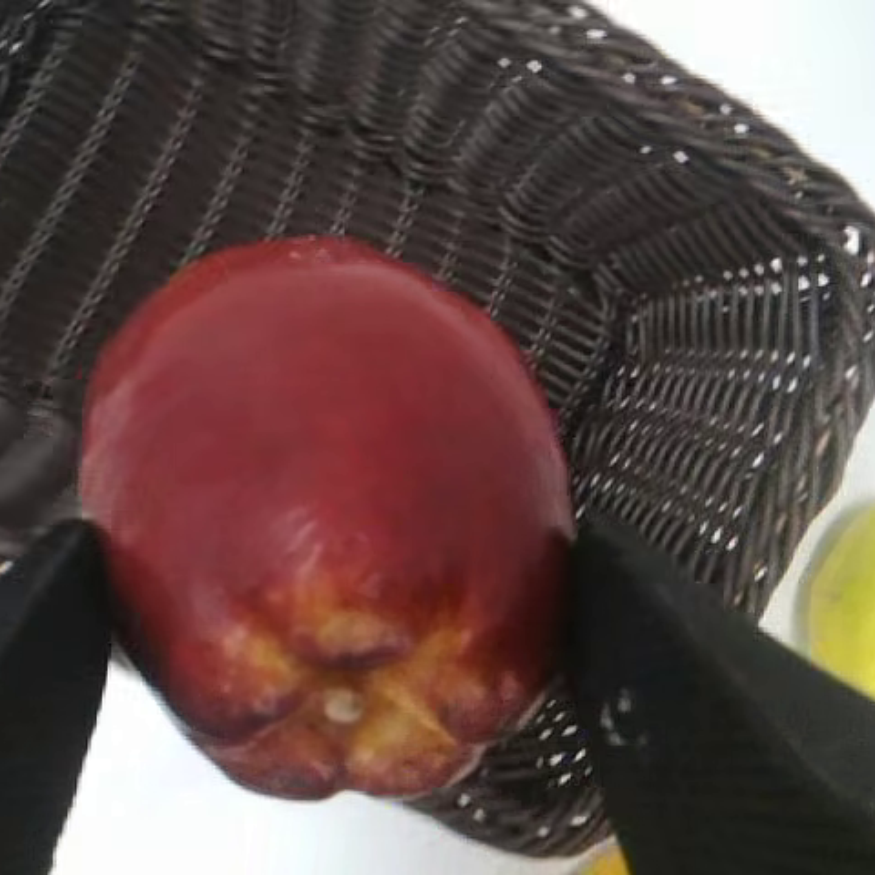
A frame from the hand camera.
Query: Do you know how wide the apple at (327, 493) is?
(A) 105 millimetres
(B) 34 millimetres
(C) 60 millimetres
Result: C
